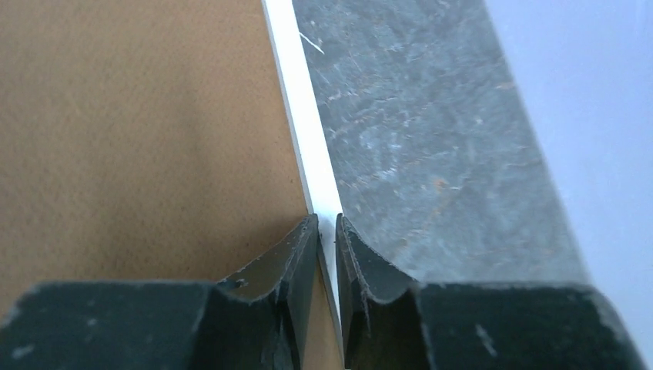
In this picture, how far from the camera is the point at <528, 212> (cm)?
About 34.9 centimeters.
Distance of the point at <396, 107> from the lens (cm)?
About 25.9 centimeters.
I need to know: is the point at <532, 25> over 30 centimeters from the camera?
Yes.
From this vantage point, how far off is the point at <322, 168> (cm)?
About 17.6 centimeters.
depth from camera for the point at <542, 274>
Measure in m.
About 0.326 meters.
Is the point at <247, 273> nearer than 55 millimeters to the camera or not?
No.
